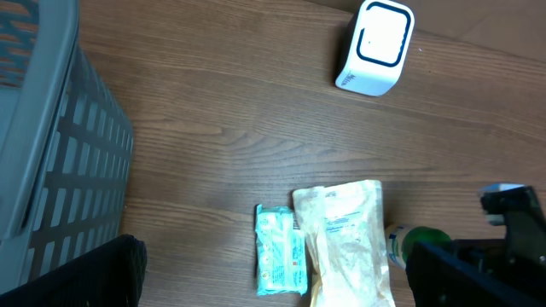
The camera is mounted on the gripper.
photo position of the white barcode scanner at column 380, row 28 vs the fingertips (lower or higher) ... Higher
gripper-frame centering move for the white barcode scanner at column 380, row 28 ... Right by 15.9 centimetres, then up by 6.0 centimetres
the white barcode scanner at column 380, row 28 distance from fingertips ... 42.0 centimetres
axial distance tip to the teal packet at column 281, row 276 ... 19.9 centimetres
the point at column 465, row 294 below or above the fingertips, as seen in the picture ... Below
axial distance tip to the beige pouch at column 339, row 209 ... 27.2 centimetres
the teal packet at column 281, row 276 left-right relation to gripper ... Right
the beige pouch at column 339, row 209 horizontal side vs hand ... Right
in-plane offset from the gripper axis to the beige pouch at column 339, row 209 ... Right by 10.0 centimetres, then down by 18.9 centimetres
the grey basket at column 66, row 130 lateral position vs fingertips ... Left by 13.8 centimetres
